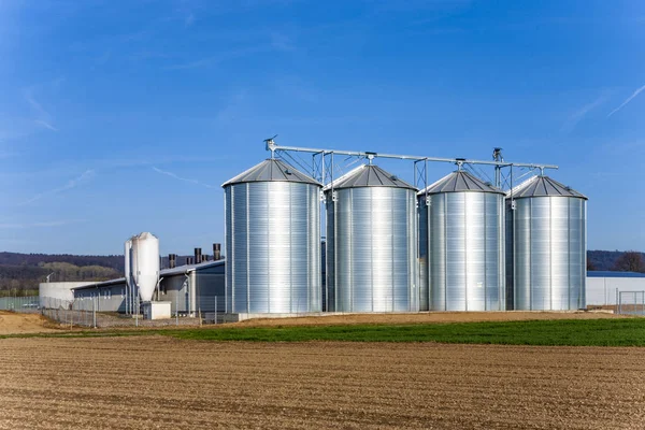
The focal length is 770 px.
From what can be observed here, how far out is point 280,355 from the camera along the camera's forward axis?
1245 inches

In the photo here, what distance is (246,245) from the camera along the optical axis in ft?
185

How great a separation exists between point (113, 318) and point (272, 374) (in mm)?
39359

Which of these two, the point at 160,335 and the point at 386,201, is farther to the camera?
the point at 386,201

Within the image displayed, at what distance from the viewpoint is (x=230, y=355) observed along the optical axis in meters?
32.0

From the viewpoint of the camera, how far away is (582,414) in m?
17.4

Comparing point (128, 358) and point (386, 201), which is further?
point (386, 201)

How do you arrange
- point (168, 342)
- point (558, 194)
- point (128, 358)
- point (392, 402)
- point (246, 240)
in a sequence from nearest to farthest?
point (392, 402) → point (128, 358) → point (168, 342) → point (246, 240) → point (558, 194)

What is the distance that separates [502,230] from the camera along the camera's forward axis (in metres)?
67.0

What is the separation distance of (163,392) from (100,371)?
650 cm

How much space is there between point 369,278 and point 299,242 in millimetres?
6704

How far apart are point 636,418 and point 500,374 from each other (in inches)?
297

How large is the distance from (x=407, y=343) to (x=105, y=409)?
67.9 ft

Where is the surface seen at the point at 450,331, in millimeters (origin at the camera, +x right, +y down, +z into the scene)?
(7177, 6517, 43156)

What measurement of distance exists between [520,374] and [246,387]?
28.8ft

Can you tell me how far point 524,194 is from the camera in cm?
7038

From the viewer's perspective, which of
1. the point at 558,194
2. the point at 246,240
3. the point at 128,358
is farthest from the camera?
the point at 558,194

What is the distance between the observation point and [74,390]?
71.6 ft

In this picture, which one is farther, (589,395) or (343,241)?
(343,241)

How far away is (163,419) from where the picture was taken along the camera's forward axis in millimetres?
17078

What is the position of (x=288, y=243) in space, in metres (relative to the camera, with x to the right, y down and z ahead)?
(-2.47, 2.07, 56.25)

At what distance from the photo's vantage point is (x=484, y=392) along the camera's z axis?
20422 millimetres

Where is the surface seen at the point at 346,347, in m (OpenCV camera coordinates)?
(1.09, 5.99, 34.84)
